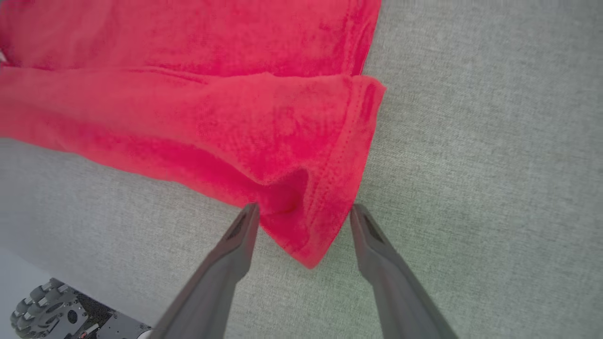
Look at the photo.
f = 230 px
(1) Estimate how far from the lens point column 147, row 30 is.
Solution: 5.6 inches
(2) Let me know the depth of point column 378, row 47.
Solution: 5.0 inches
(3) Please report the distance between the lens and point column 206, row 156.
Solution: 5.1 inches
